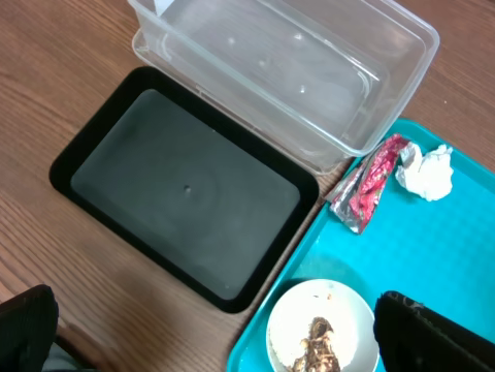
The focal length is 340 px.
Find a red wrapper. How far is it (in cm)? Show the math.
Position in the image: (355, 195)
Edge pixels: (341, 218), (397, 134)
Span in pixels = sqrt((397 - 341)**2 + (218 - 134)**2) = 101 px
Actual span ~ 12.8 cm
Depth = focal length * actual span / span in pixels = 340 * 12.8 / 101 = 43.1 cm
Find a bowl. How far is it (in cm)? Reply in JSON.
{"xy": [321, 298], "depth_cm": 38.4}
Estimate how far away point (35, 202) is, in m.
0.400
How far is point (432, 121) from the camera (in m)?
0.460
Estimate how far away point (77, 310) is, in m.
0.379
